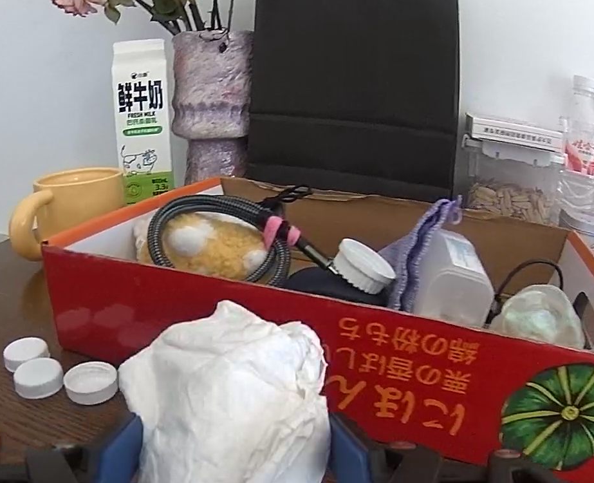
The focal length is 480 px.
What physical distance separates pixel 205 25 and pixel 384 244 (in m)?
0.43

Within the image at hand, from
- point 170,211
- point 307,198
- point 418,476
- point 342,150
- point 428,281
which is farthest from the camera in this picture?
point 342,150

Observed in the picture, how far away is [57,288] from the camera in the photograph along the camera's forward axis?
0.25m

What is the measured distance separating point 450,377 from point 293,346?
7.9cm

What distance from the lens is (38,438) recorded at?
0.630ft

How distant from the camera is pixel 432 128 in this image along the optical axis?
50.9 cm

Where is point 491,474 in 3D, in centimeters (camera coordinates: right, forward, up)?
(3.9, 7.8, -4.3)

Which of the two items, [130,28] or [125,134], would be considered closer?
[125,134]

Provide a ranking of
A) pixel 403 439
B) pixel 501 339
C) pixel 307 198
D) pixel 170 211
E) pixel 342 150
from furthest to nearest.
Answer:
1. pixel 342 150
2. pixel 307 198
3. pixel 170 211
4. pixel 403 439
5. pixel 501 339

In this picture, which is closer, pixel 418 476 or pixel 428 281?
pixel 418 476

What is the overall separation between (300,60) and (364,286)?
1.177ft

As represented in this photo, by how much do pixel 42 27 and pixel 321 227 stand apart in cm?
78.8

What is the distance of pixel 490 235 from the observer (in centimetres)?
37.9

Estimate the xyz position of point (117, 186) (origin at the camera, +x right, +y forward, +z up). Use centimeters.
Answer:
(-17.4, 44.6, 5.7)

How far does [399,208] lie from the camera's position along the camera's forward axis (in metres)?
0.40

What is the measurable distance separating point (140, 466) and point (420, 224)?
0.21m

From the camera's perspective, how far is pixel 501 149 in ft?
1.51

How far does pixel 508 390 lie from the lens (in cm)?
17.9

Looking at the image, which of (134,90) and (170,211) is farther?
(134,90)

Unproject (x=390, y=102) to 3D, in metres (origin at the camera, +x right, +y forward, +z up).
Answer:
(0.108, 0.523, 0.159)

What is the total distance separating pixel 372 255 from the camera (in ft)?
1.03

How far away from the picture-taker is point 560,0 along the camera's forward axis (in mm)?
503

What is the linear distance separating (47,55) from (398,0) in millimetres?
706
